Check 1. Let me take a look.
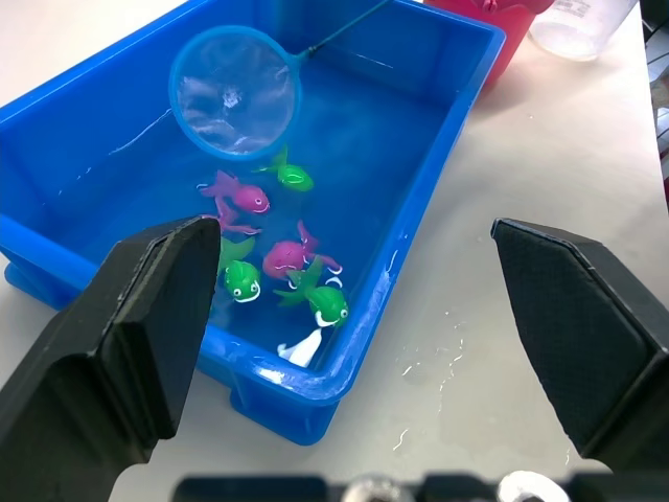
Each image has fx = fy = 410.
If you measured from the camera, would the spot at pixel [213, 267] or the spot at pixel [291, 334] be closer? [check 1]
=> The spot at pixel [213, 267]
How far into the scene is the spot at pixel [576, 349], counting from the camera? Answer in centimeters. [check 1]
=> Approx. 7.0 cm
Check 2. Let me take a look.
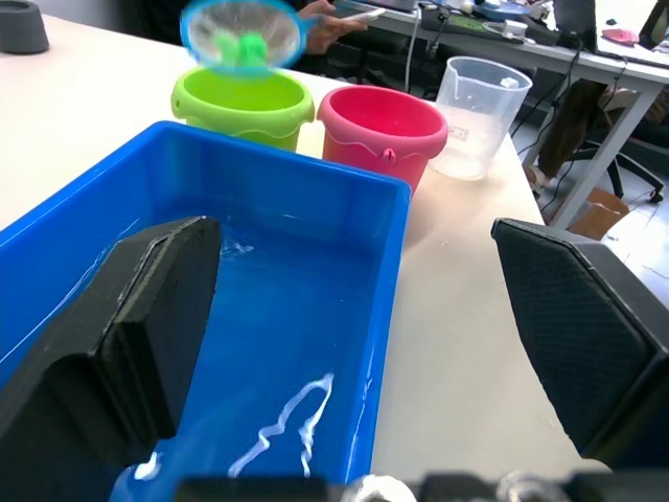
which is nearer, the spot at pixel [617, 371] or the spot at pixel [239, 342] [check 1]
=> The spot at pixel [617, 371]
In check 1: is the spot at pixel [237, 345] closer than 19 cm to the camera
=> Yep
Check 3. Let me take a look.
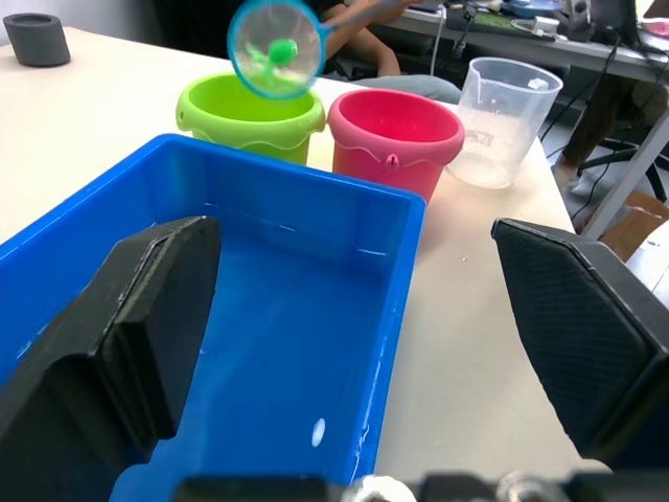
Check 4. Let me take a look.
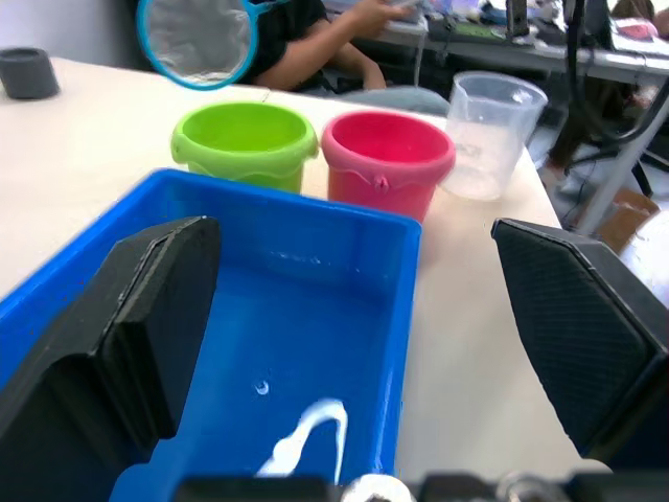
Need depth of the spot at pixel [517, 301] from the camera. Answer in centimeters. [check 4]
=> Approx. 8.9 cm
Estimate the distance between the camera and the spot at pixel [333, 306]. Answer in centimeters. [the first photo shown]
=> Approx. 20.3 cm
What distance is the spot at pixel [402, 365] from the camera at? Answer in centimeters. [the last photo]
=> Approx. 19.6 cm
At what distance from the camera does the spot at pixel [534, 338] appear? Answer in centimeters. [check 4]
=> Approx. 8.2 cm
